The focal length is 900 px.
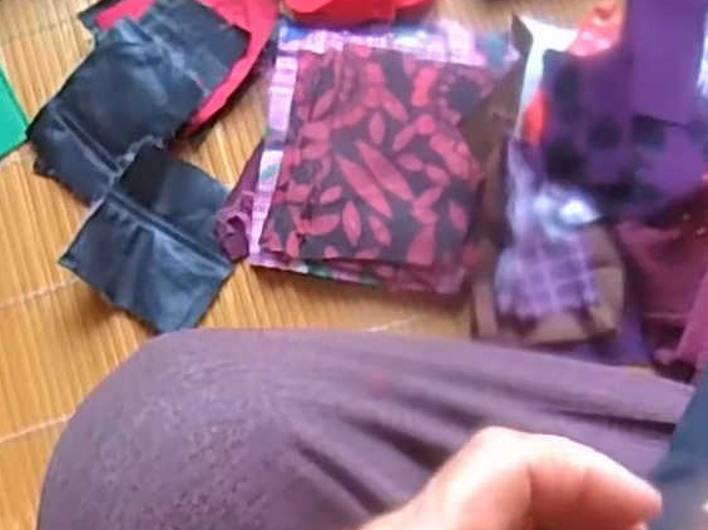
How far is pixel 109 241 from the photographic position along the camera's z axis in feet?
1.384

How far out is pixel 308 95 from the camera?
0.431m

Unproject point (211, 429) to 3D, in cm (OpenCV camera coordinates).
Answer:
(-4.1, 4.8, 25.9)

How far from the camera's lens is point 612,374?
362mm

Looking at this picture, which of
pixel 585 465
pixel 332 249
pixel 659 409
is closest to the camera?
pixel 585 465

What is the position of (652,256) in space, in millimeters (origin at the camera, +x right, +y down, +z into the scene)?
(140, -4, 423)

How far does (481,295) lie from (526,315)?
0.096 feet

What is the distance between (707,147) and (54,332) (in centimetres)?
32.7

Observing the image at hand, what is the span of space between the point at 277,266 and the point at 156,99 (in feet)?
0.324

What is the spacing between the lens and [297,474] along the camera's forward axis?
262 millimetres

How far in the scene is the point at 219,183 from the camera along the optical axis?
43.6 centimetres

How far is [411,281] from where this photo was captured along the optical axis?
424 mm

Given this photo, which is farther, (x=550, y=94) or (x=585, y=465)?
(x=550, y=94)

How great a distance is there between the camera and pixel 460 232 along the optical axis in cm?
42.0

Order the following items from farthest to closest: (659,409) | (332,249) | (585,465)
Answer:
(332,249), (659,409), (585,465)

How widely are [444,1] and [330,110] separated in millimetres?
87

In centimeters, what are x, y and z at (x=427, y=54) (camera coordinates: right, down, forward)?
(3.6, -10.2, 43.8)

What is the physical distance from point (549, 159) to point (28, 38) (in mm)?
266

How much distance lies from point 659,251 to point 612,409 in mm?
121

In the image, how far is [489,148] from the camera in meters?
0.403

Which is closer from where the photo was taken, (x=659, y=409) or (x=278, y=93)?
(x=659, y=409)

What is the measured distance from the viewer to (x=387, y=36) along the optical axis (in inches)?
17.35
